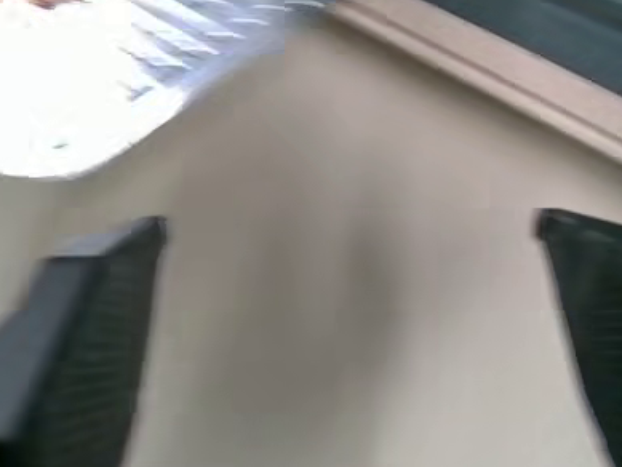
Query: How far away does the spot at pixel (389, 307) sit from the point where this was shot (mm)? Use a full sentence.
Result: As far as I can tell, the spot at pixel (389, 307) is 234 mm from the camera.
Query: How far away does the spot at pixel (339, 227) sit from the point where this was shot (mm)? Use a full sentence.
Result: As far as I can tell, the spot at pixel (339, 227) is 261 mm from the camera.
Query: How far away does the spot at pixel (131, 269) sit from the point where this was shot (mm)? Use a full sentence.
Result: As far as I can tell, the spot at pixel (131, 269) is 86 mm from the camera.
